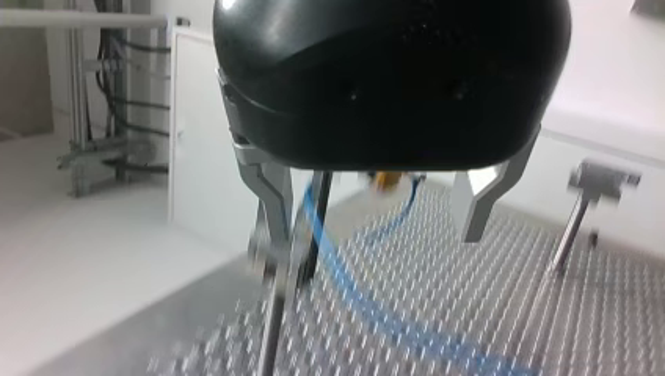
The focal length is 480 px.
I need to know which of point (8, 119) and point (209, 160) is farther from the camera. Tell me briefly.

Point (8, 119), by depth.

I need to know which of point (25, 47) and point (538, 293) is farther from the camera. Tell me briefly.

Point (25, 47), by depth.

I need to know which of point (98, 301) and point (587, 155) is farther from the camera. Tell me briefly.

Point (98, 301), by depth.

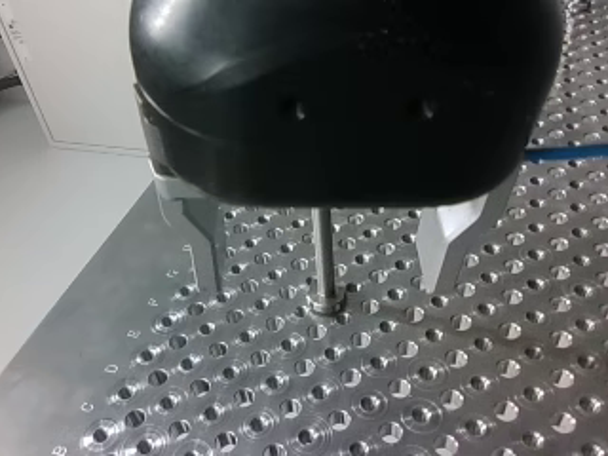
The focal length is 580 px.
I need to know which of point (377, 405) and point (23, 244) is farther from the camera. Tell me briefly.

Point (23, 244), by depth.

I need to know which of point (365, 339) and point (380, 236) is farther from the camera. Tell me briefly.

Point (380, 236), by depth.

I need to know which of point (59, 97) and point (371, 238) is farther from the camera. Tell me briefly.

Point (59, 97), by depth.

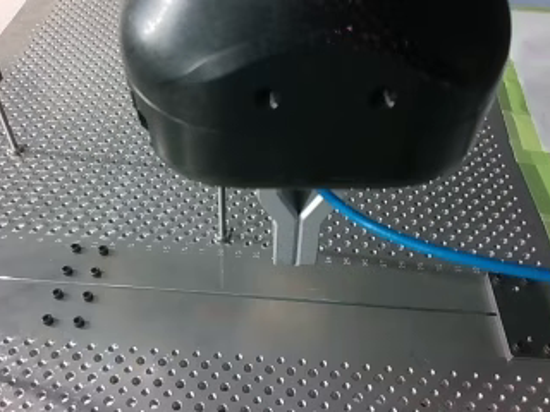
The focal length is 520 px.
I need to know which of point (81, 236) and point (238, 366) is farther from the camera. Tell me briefly.

Point (81, 236), by depth.

I need to know which of point (372, 328) and point (129, 210) is farther from the camera. Tell me briefly.

Point (129, 210), by depth.

